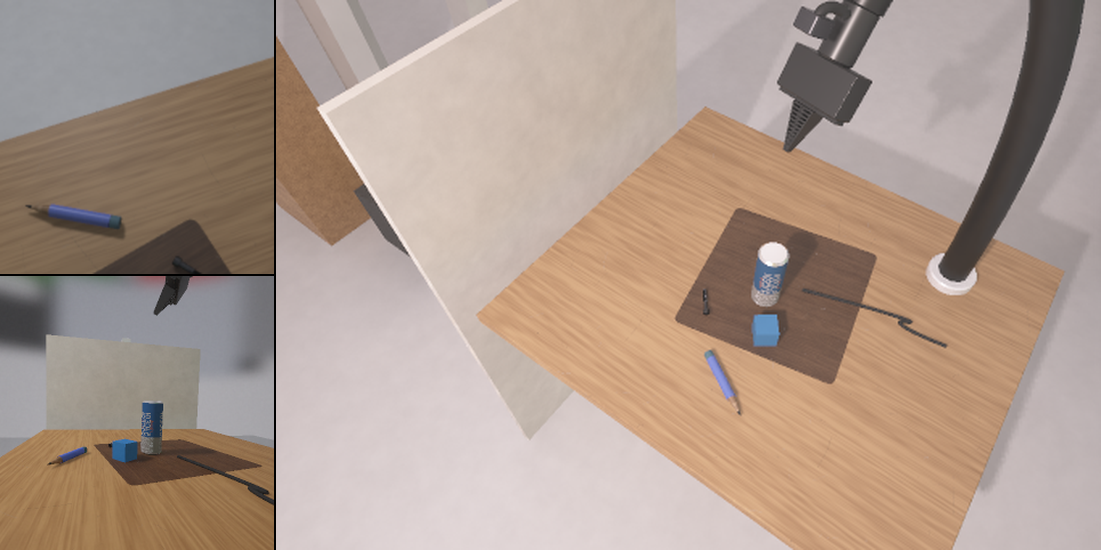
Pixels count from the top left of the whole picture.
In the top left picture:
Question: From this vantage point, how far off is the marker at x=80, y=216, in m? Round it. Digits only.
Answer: 0.53

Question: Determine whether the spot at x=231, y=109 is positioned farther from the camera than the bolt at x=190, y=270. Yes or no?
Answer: Yes.

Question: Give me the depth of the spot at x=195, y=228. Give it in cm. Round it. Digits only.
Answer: 53

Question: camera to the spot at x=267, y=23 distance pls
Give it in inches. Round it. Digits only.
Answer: 70

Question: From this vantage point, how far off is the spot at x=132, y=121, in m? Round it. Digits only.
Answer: 0.62

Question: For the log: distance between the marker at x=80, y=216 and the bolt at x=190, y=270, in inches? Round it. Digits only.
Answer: 6

